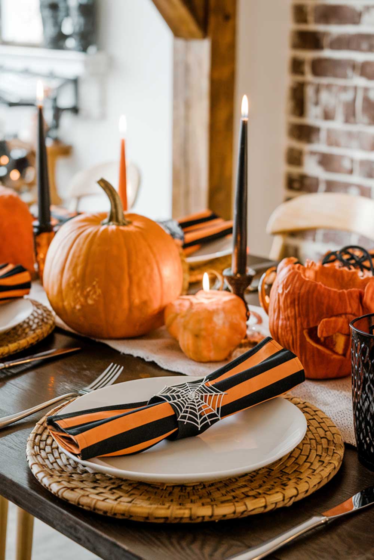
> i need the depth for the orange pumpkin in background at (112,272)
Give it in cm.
Roughly 152.0cm.
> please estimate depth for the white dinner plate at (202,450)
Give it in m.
About 1.146m.
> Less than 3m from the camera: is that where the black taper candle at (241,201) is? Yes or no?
yes
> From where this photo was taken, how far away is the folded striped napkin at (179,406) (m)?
Approximately 1.157m.
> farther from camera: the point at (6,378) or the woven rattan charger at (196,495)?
I'd go with the point at (6,378).
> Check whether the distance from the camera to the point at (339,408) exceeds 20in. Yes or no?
yes
